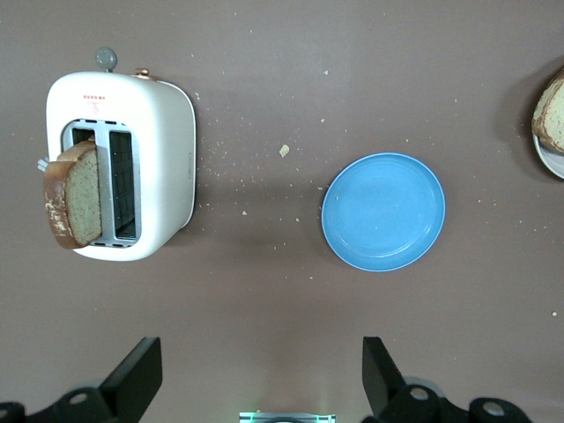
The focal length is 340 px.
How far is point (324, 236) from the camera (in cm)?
58.1
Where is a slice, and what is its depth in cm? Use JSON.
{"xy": [71, 189], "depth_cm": 34.2}
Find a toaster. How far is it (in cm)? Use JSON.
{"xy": [139, 119], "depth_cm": 37.5}
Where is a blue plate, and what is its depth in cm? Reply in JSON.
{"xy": [382, 211], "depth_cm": 56.4}
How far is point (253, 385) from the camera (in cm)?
66.8
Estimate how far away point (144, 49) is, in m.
0.501
